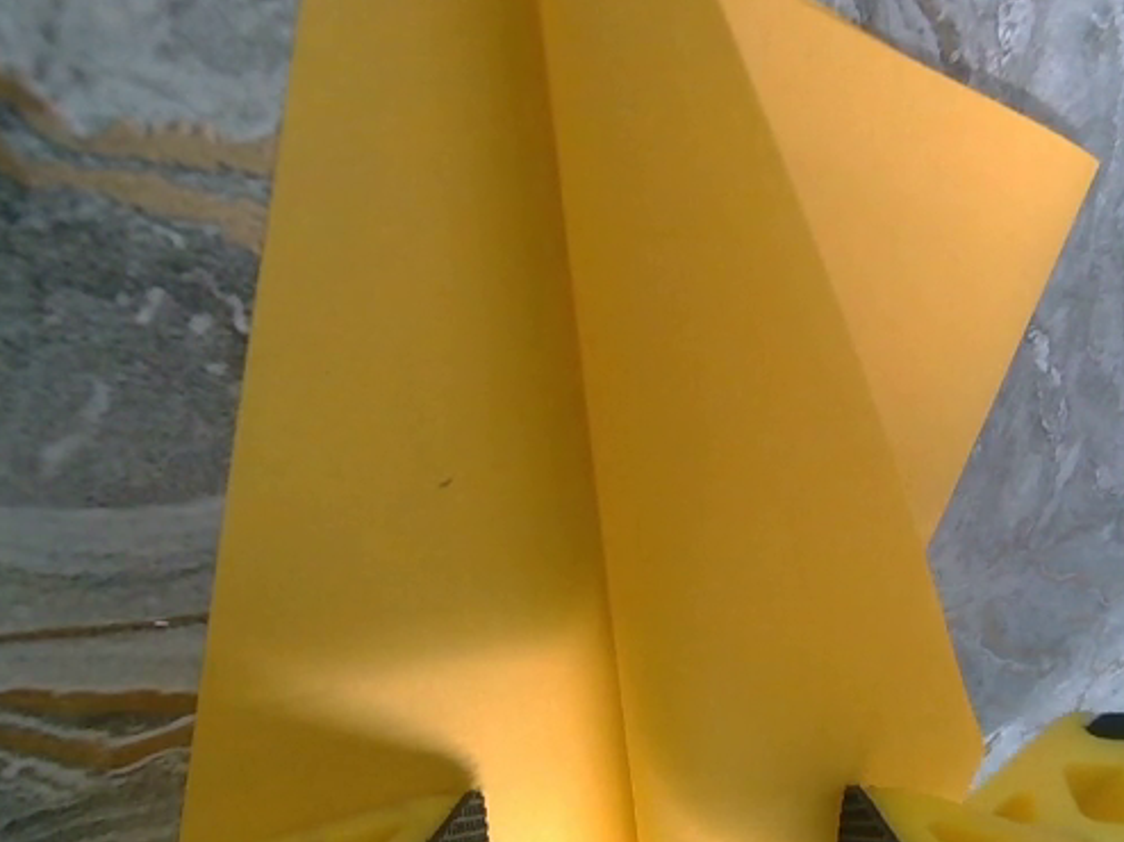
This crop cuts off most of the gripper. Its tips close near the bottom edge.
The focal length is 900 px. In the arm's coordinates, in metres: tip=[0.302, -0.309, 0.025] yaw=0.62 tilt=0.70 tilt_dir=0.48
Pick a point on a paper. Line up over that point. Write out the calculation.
Paper: pixel (590, 408)
Going straight down, the gripper lands at: (602, 779)
Gap right in the picture ≈ 0.000 m
Gap up in the picture ≈ 0.045 m
Picture right, in the arm's axes = (cos(yaw), sin(yaw)) = (cos(0.62), sin(0.62)) = (0.814, 0.581)
Picture up, in the arm's axes = (-sin(yaw), cos(yaw)) = (-0.581, 0.814)
Move = gap right * picture right + gap up * picture up = 0.000 * (0.814, 0.581) + 0.045 * (-0.581, 0.814) = (-0.026, 0.037) m
Target = tip + move = (0.302, -0.309) + (-0.026, 0.037) = (0.276, -0.272) m
Distance to move = sqrt((-0.026)^2 + 0.037^2) = 0.045 m
Lined up already (within 0.02 m)? 0.045 >= 0.02, so no
